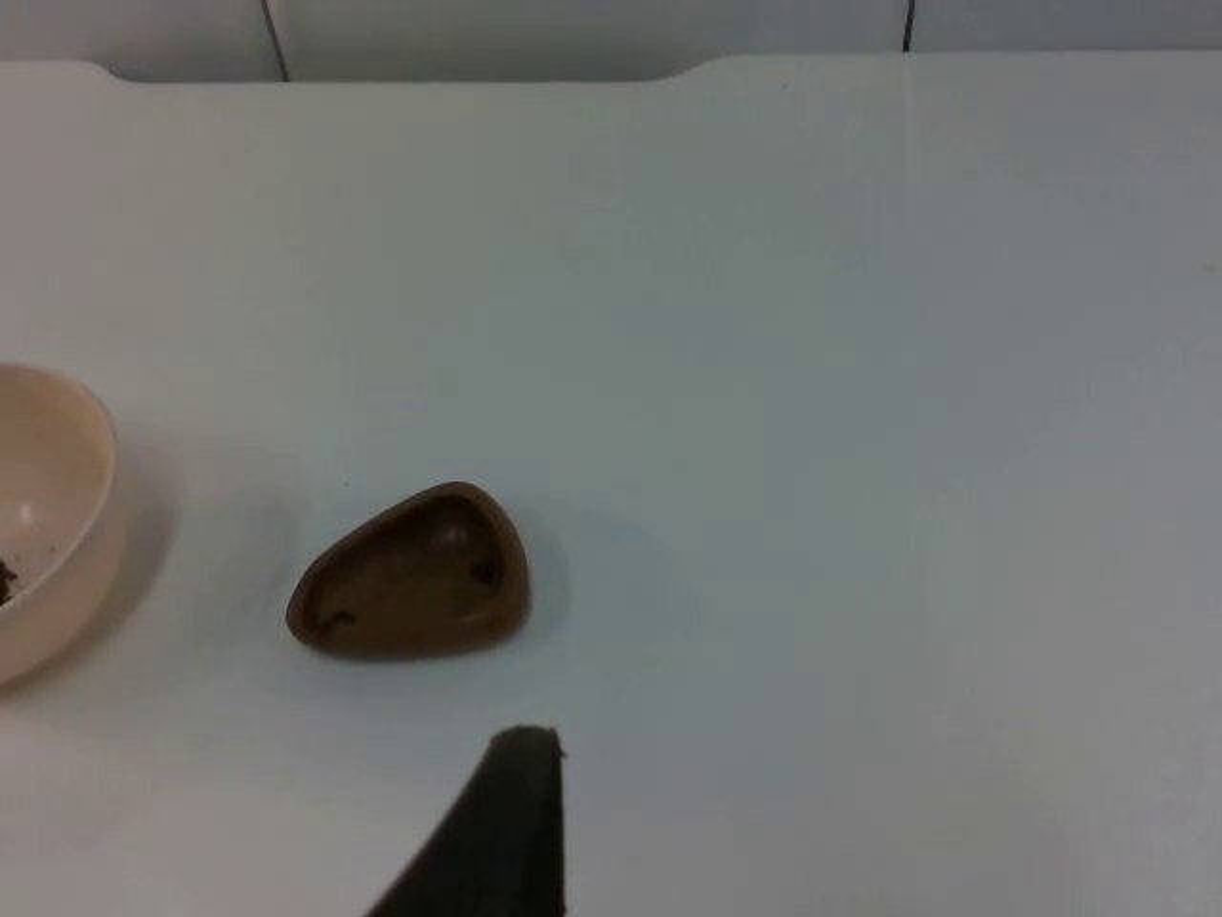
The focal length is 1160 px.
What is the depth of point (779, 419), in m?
0.530
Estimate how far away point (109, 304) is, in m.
0.612
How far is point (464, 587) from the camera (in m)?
0.475
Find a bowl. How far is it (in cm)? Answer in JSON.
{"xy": [62, 520], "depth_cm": 50.6}
